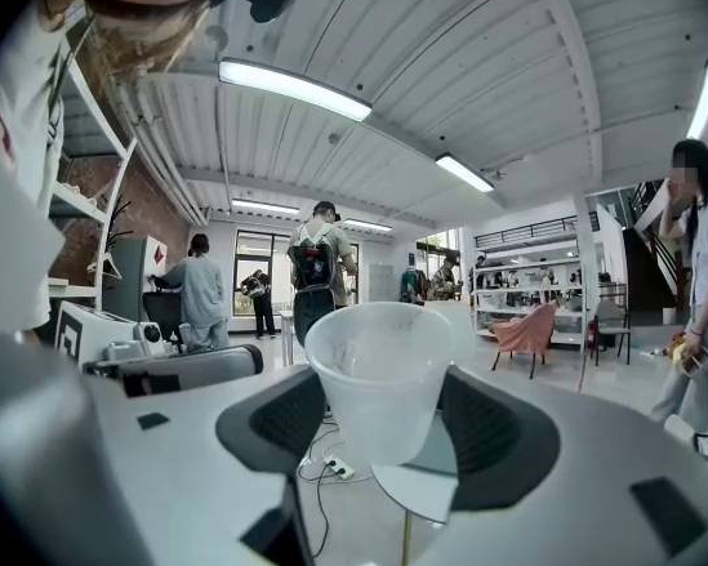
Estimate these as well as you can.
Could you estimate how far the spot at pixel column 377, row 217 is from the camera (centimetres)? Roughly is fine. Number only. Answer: 455
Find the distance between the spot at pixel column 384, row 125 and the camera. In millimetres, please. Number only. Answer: 1709
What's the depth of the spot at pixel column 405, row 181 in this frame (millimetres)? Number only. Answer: 2990
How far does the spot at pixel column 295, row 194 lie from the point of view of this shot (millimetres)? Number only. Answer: 3289
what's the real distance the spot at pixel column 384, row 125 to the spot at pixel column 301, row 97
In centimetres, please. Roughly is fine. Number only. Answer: 98
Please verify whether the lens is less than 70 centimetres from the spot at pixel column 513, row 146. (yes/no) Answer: No
